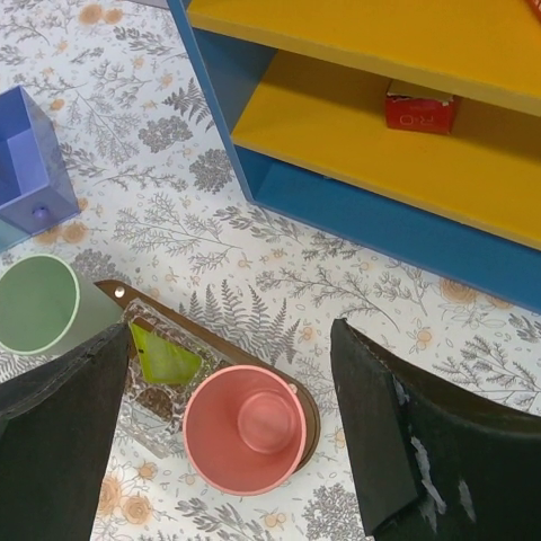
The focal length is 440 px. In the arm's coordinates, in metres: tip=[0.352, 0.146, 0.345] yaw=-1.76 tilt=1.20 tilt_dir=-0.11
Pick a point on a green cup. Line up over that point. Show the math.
Green cup: at (44, 309)
Spot straight below the gripper: (283, 380)
Offset right in the picture: about -0.242 m
Offset up in the picture: about 0.078 m
Picture right, in the arm's axes = (cos(yaw), sin(yaw)) = (cos(-1.76), sin(-1.76)) = (-0.188, -0.982)
Picture up, in the arm's axes = (-sin(yaw), cos(yaw)) = (0.982, -0.188)
Move = offset right * picture right + offset up * picture up = -0.242 * (-0.188, -0.982) + 0.078 * (0.982, -0.188) = (0.122, 0.223) m
Goal = tip + move = (0.352, 0.146) + (0.122, 0.223) = (0.474, 0.369) m
Distance to move = sqrt(0.122^2 + 0.223^2) = 0.254 m
Lined up to begin with (within 0.02 m)? 0.254 >= 0.02, so no
